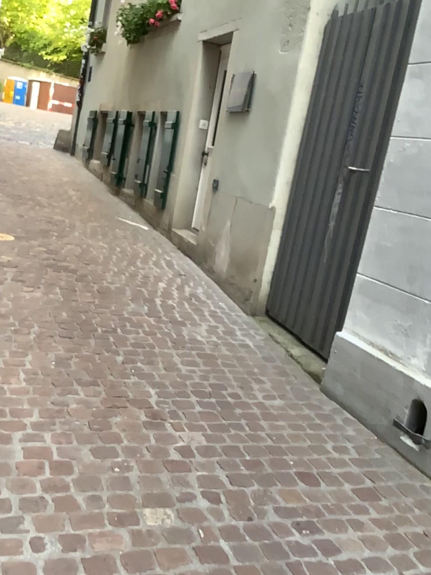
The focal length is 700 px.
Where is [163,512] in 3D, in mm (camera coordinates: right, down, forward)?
(-170, 723, 2319)

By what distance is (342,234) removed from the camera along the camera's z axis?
3.95m

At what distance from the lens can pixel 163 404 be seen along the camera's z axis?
3.15m

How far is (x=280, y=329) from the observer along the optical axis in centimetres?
460

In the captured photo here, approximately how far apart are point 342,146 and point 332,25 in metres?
0.87

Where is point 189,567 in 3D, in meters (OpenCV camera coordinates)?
(-0.08, 0.80, 2.08)

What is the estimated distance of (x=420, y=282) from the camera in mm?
3141

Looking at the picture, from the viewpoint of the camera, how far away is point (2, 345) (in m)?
3.44

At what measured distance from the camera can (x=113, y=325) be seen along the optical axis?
4.05m

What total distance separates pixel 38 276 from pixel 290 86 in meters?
2.09

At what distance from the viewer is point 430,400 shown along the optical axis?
9.61 ft

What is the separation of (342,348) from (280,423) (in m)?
0.61

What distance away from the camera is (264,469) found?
2728 millimetres

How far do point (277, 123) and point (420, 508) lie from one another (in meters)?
2.88

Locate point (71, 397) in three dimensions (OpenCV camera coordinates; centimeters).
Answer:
(-61, 47, 303)

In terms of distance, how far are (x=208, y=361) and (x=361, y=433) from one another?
95 centimetres

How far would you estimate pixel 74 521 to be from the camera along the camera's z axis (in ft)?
7.18

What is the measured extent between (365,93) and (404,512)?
7.70 feet
